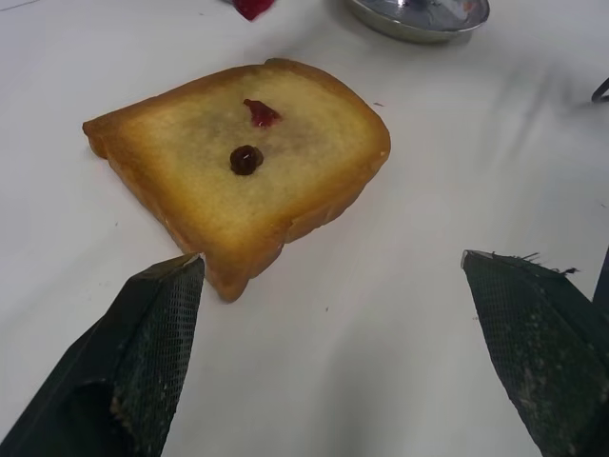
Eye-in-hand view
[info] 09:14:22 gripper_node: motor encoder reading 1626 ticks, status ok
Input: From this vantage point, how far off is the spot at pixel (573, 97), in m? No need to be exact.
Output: 0.31 metres.
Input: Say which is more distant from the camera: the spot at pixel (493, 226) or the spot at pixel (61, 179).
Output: The spot at pixel (493, 226).
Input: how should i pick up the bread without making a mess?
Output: grip it gently by the crust edges and keep it level so you don't touch the red blobs on top.
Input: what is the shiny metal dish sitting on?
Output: a white table surface
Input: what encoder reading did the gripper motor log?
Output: 1626 ticks
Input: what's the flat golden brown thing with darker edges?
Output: a slice of toast
